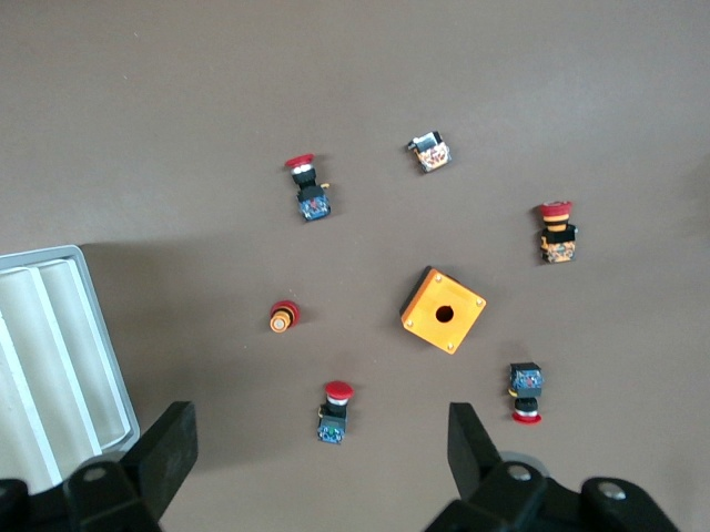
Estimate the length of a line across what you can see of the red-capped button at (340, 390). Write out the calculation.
True size ≈ 3.7 cm
Endpoints: (325, 390), (353, 390)
Size in pixels = 353 − 325 = 28 px
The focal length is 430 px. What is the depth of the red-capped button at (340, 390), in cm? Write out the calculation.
Depth = focal length × true size / size in pixels = 430 × 3.7 / 28 = 56.8 cm
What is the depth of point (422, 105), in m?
0.530
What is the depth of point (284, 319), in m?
0.534
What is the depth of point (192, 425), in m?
0.150
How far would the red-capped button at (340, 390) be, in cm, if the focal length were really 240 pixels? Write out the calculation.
Depth = focal length × true size / size in pixels = 240 × 3.7 / 28 = 31.7 cm
